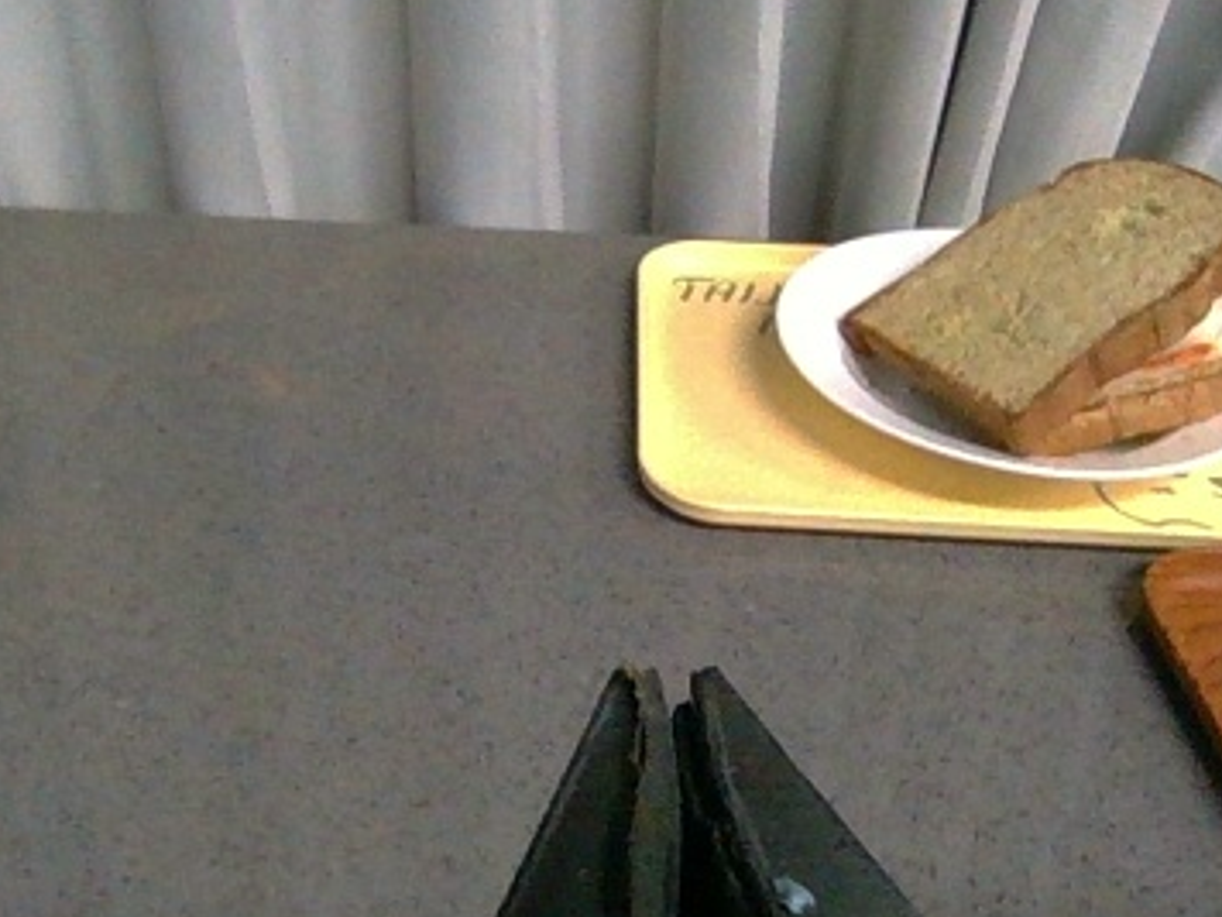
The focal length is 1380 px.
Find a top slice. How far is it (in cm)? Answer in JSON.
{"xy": [1076, 283], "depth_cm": 54.1}
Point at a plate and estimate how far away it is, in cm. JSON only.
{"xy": [849, 269], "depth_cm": 64.7}
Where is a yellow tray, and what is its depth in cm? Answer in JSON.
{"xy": [739, 448], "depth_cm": 56.3}
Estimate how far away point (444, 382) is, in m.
0.614
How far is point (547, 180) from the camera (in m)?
0.745
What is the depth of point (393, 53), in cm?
72.7
